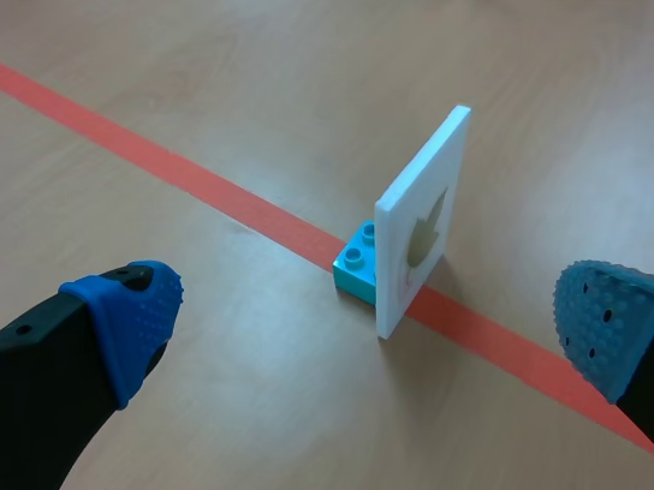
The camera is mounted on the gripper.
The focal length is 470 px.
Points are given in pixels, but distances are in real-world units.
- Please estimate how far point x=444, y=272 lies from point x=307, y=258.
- Roughly 0.070 meters.
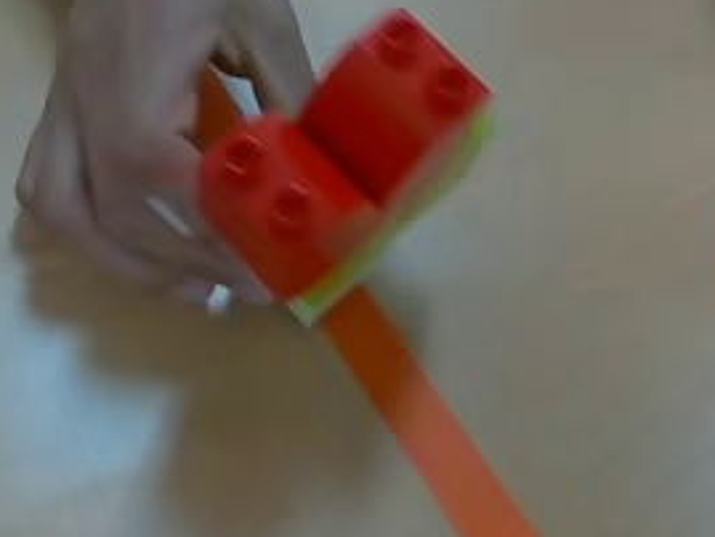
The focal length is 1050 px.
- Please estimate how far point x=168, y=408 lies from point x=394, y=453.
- Roughly 0.066 meters.
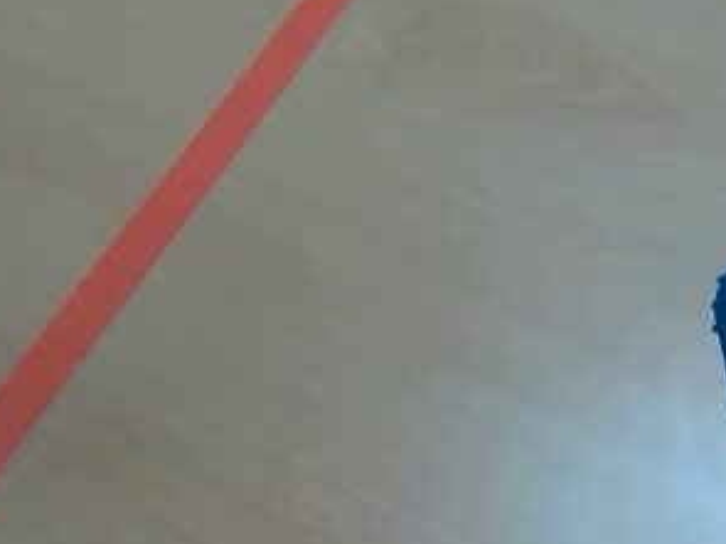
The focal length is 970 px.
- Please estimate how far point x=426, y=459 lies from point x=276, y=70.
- Roughly 0.187 meters.
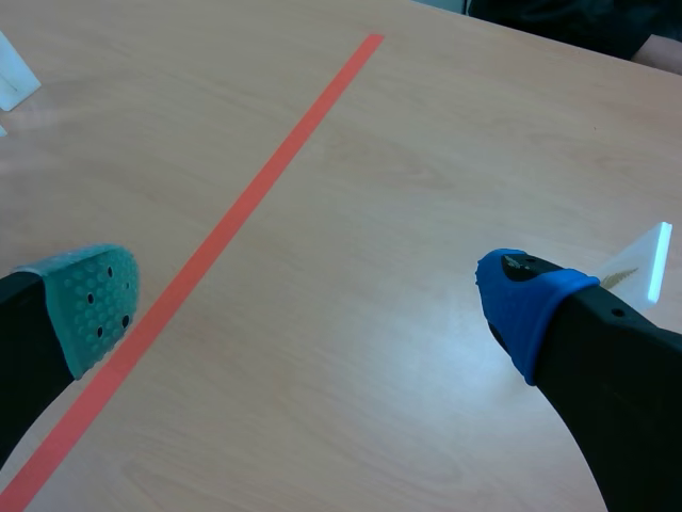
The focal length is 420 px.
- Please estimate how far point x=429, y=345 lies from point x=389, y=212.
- Roughly 0.130 meters.
